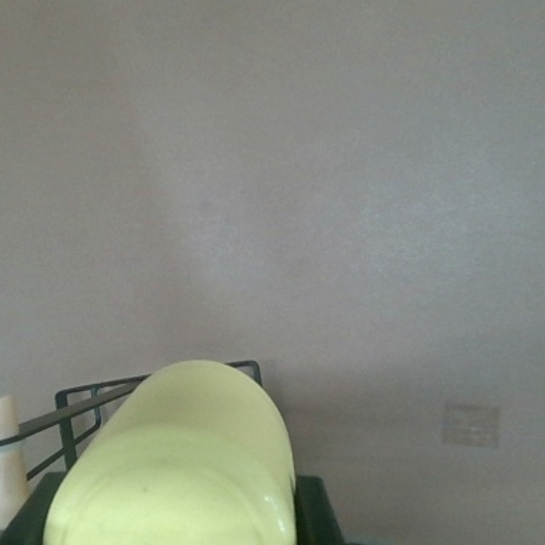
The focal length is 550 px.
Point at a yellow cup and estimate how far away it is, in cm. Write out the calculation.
Position in the image: (170, 541)
Endpoints: (53, 500), (291, 500)
Apparent span = 291 - 53 = 238 px
Physical span ~ 5.5 cm
Depth = focal length * physical span / apparent span = 550 * 5.5 / 238 = 12.7 cm
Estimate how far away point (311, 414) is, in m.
0.331
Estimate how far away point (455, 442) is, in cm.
31.4
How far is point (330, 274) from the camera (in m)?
0.330
